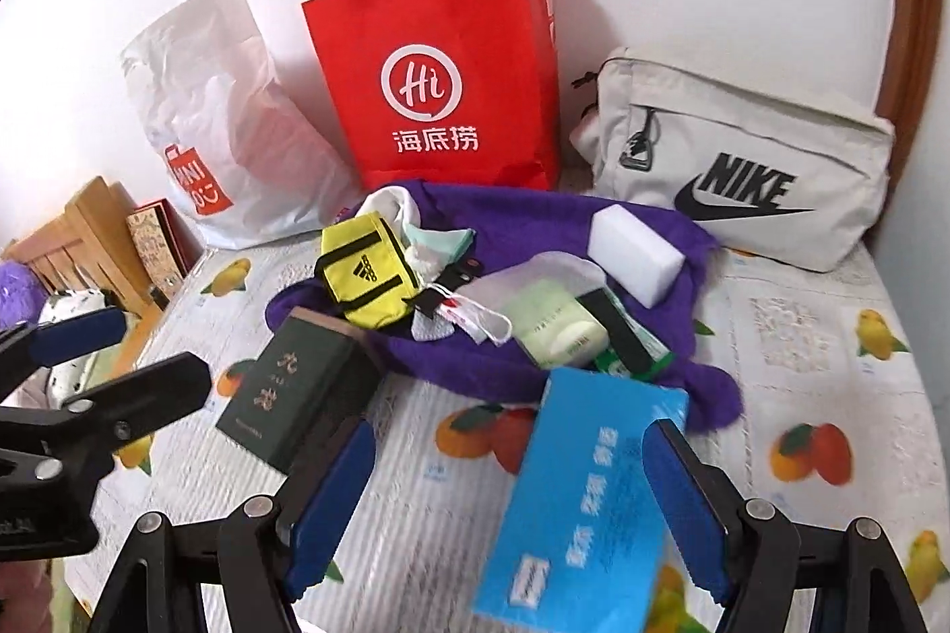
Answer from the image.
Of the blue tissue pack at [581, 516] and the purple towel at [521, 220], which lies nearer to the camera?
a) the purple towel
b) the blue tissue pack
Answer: b
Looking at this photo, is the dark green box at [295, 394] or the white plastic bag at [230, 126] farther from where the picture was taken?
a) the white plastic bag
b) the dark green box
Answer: a
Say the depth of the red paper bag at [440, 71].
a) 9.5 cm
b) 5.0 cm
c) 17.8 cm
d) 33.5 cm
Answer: d
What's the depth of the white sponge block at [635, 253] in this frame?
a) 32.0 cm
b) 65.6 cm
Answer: a
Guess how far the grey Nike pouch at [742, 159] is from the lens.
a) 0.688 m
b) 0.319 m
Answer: b
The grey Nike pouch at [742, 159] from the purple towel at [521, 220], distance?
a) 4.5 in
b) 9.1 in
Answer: b
